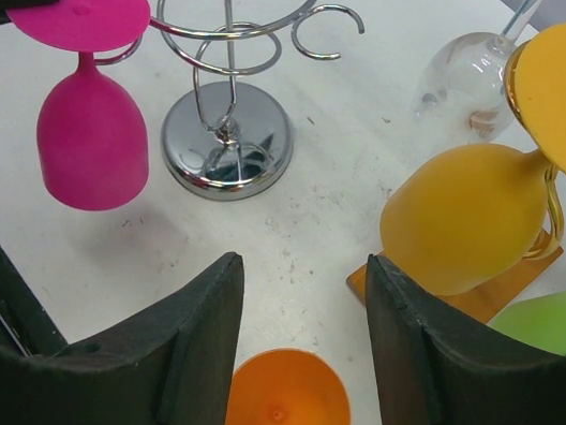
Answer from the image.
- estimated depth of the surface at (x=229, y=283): 11.9 cm.
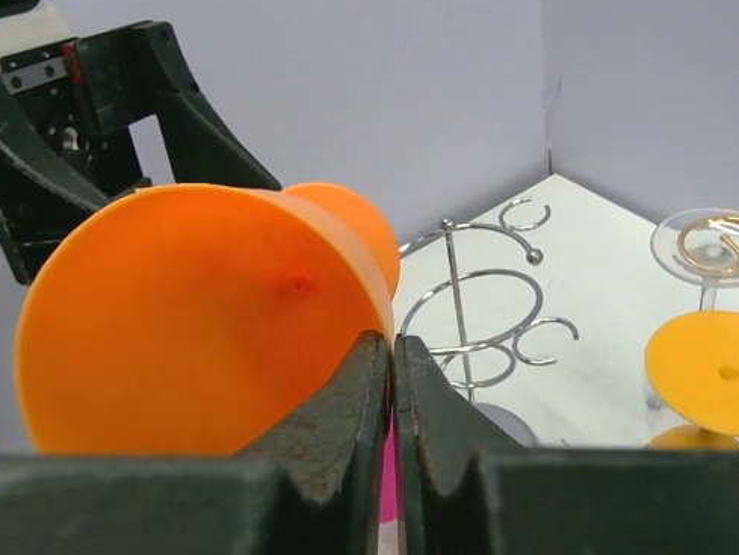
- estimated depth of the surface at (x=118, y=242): 15.1 cm.
